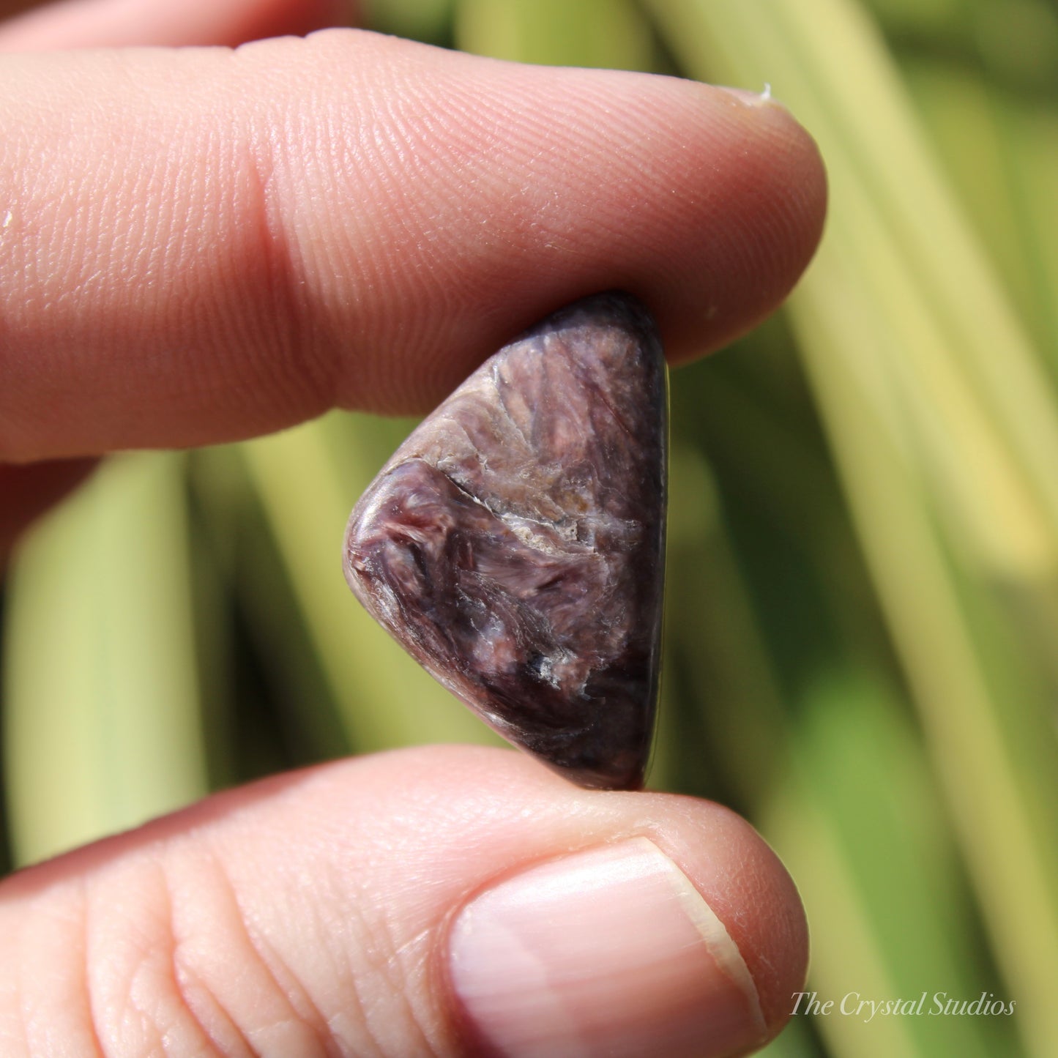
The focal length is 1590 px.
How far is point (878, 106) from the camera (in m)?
0.116
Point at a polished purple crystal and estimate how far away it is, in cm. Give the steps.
Position in the image: (535, 539)
Endpoints: (531, 750), (548, 318)
Size in the image = sqrt((548 - 531)**2 + (750 - 318)**2) = 432 px
Real size ~ 2.2 cm
Depth = focal length * real size / size in the image = 1590 * 2.2 / 432 = 8.1 cm
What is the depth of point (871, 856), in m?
0.114
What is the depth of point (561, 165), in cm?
8.9
